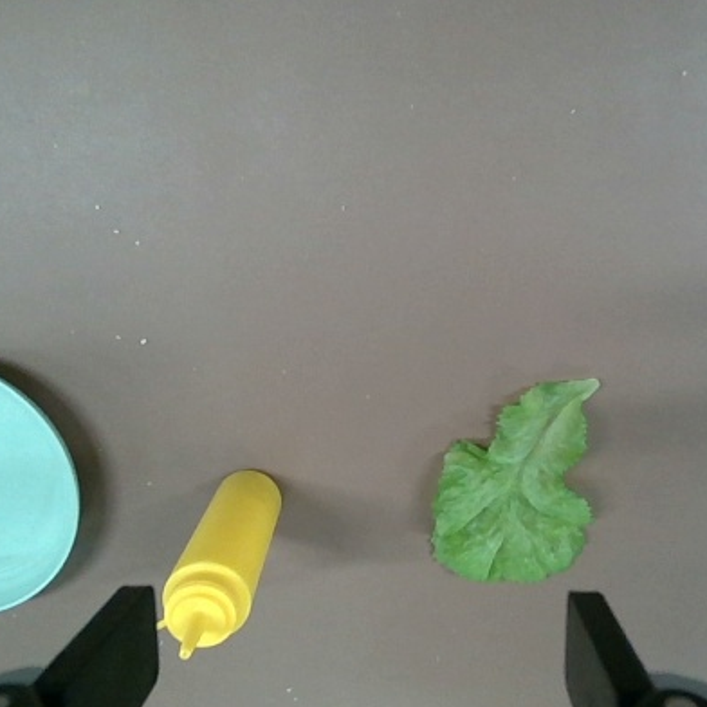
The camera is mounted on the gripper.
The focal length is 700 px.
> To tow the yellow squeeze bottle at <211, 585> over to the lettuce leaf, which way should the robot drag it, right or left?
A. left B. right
B
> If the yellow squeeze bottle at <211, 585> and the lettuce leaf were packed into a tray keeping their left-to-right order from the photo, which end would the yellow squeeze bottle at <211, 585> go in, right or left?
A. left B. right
A
